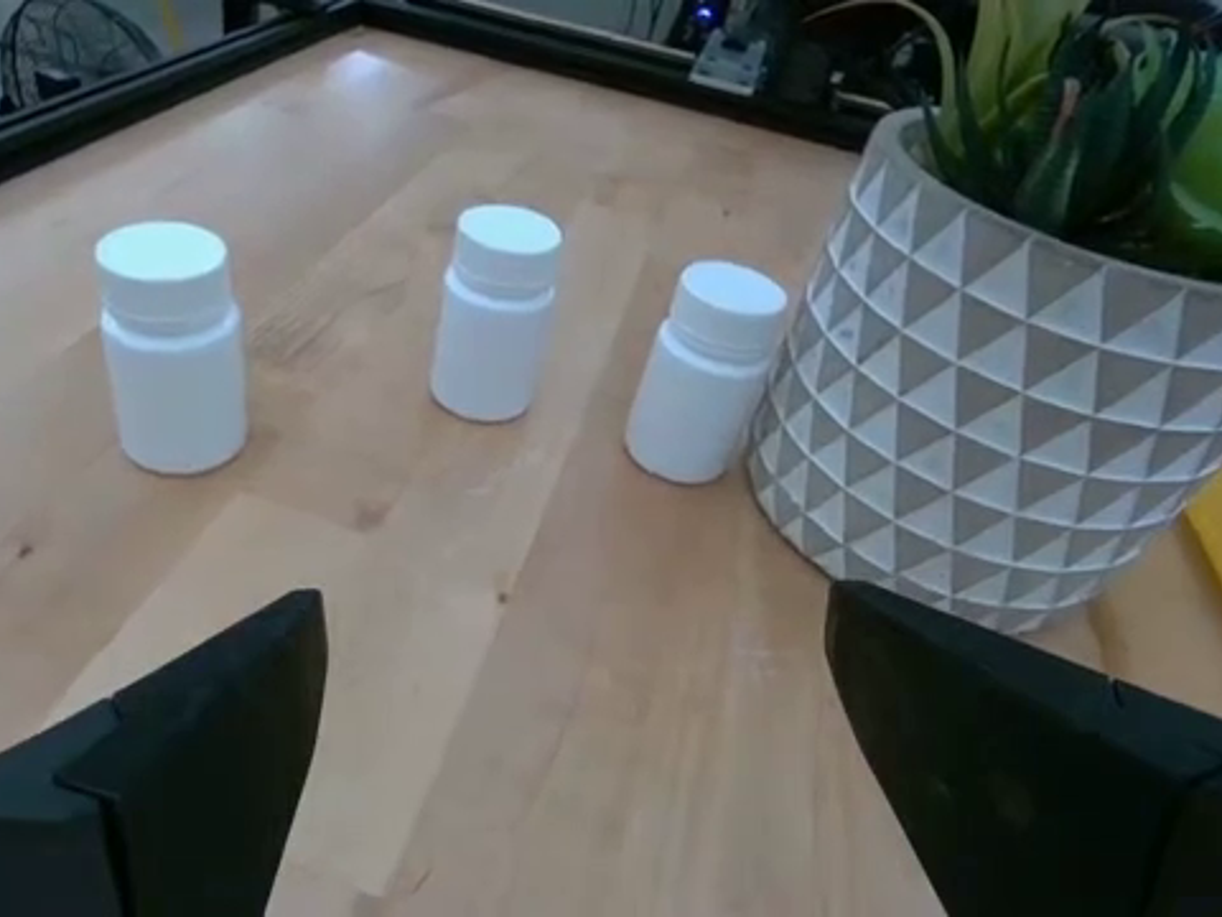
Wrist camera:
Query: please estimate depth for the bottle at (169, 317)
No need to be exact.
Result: approximately 23 cm
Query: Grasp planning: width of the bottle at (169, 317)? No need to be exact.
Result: approximately 4 cm
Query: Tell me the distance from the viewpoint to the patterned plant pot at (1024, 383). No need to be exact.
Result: approximately 21 cm
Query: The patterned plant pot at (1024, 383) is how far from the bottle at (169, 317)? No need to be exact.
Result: approximately 23 cm
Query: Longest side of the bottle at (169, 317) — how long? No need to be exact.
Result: approximately 8 cm
